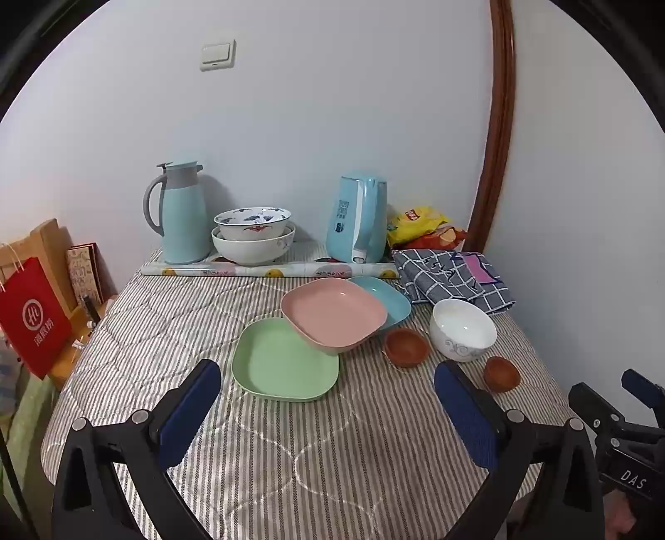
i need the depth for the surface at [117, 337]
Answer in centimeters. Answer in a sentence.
Looking through the camera, the surface at [117, 337] is about 33.9 centimetres away.
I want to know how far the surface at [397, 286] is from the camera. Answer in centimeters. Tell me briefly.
The surface at [397, 286] is at a depth of 54.8 centimetres.
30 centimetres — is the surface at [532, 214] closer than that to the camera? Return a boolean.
False
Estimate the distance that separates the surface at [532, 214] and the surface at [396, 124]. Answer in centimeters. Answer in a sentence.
The vector from the surface at [532, 214] to the surface at [396, 124] has a length of 44.4 centimetres.
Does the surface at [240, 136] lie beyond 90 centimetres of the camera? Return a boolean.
False
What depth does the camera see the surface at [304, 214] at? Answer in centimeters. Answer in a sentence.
Relative to the camera, the surface at [304, 214] sits at a depth of 67.0 centimetres.
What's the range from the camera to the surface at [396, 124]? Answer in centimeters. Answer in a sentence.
Looking through the camera, the surface at [396, 124] is about 55.7 centimetres away.
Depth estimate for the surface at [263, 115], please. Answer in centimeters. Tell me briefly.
The depth of the surface at [263, 115] is 50.6 centimetres.
